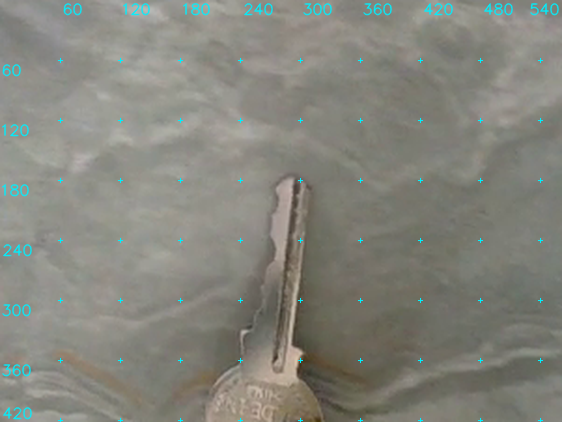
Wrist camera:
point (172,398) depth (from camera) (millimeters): 97
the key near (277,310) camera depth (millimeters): 93
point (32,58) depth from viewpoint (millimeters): 93
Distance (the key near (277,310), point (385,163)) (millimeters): 23
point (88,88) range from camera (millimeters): 93
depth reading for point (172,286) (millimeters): 95
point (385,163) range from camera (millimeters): 91
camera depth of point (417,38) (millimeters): 89
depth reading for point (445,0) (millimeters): 88
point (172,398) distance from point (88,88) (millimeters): 42
